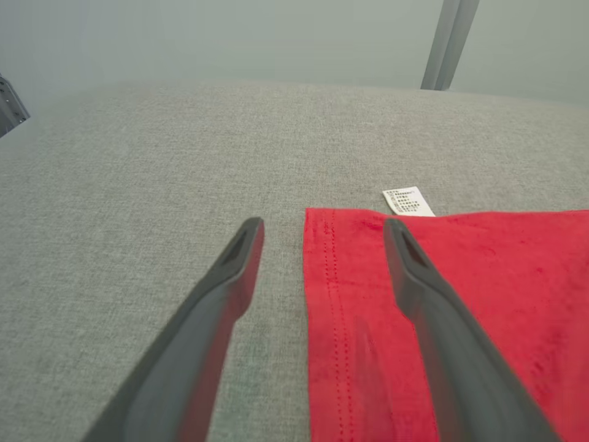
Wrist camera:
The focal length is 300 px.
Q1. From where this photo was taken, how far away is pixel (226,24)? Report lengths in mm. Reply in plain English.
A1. I'd say 550 mm.

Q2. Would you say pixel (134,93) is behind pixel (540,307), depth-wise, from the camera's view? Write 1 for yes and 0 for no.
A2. 1

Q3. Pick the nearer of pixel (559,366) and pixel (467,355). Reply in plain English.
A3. Pixel (467,355) sits closer.

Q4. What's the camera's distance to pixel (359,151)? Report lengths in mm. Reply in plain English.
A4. Somewhere near 226 mm.

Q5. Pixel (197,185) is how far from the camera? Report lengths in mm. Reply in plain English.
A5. That's 203 mm.

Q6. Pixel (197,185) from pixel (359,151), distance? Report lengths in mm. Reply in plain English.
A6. Just about 120 mm.

